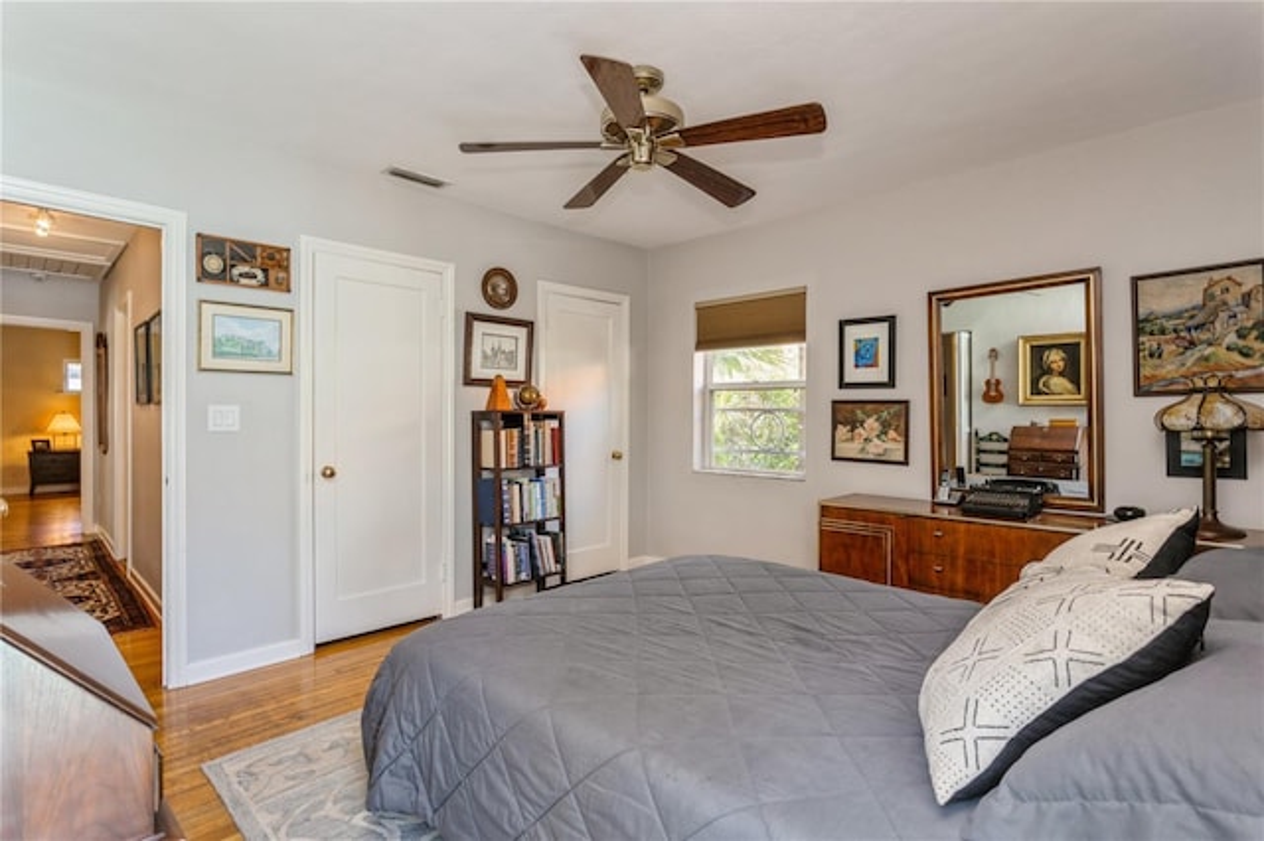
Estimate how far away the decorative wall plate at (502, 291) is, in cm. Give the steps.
Opposite edges: (499, 266), (499, 310)
Physical size ≈ 28.3 cm
Size in pixels = 310 − 266 = 44 px
Focal length ≈ 660 px
Distance from the camera = focal length × physical size / size in pixels = 660 × 28.3 / 44 = 424.5 cm
